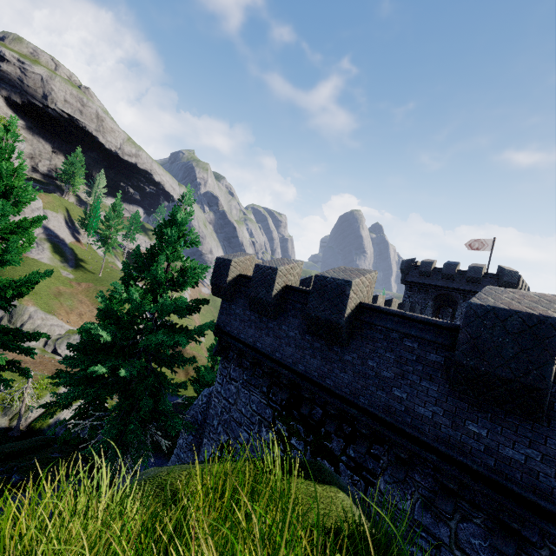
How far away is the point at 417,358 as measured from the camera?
21.0ft

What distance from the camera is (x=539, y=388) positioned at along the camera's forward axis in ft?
14.9

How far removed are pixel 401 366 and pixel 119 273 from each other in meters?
64.9

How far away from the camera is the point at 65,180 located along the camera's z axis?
207ft

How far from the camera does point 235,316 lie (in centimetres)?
1177

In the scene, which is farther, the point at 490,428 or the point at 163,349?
the point at 163,349

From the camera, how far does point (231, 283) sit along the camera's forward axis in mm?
11984

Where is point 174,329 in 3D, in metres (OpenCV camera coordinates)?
(-4.34, 2.16, 11.62)

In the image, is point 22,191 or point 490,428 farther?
point 22,191

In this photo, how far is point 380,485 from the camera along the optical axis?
6949 millimetres

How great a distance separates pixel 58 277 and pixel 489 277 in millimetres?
61844

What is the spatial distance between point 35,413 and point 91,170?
7301 cm

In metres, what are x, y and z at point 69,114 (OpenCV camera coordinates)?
(-46.54, -36.63, 62.19)

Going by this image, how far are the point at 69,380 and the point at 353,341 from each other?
1113 cm

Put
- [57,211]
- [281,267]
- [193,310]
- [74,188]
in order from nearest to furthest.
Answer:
[281,267]
[193,310]
[57,211]
[74,188]

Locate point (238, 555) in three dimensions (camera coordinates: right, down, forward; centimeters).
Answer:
(-18, 126, 126)

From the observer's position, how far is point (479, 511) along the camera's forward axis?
18.2 ft

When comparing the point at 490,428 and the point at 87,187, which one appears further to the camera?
the point at 87,187

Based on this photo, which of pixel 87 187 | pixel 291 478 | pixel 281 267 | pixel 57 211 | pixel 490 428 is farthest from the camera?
pixel 87 187

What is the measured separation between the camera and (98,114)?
67938 mm

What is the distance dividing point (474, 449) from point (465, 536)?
1934mm

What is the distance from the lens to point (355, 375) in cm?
741

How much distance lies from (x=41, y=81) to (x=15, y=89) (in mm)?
5359
